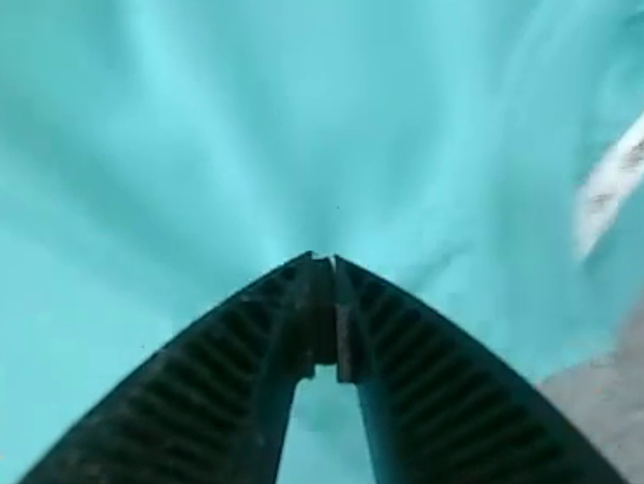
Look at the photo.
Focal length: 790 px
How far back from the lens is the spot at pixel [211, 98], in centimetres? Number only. 18.2
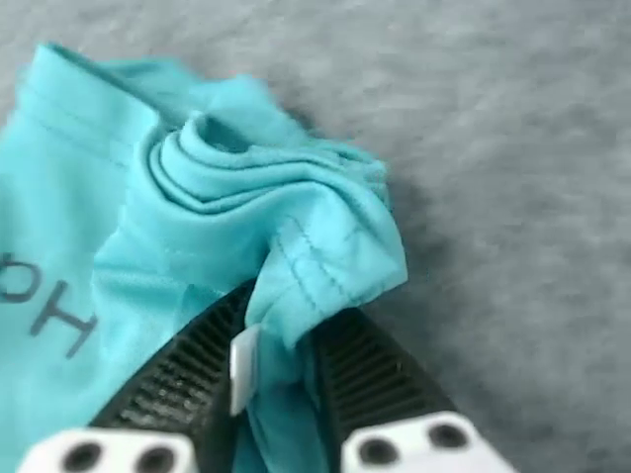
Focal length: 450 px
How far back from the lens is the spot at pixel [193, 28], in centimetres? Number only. 17.8
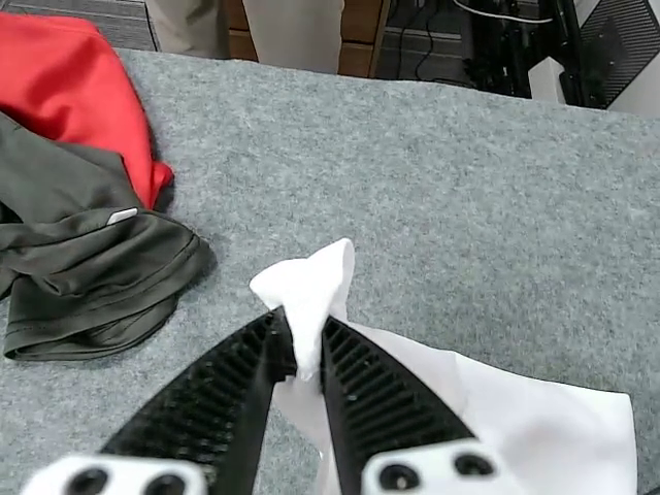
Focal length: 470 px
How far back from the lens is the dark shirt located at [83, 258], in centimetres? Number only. 27.8
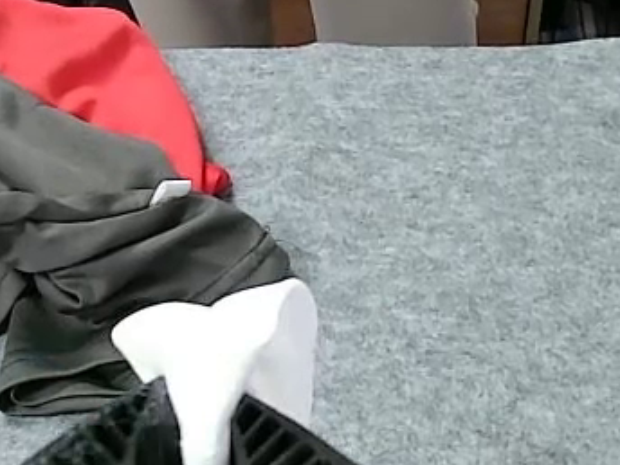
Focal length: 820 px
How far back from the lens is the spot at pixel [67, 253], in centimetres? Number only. 32.2
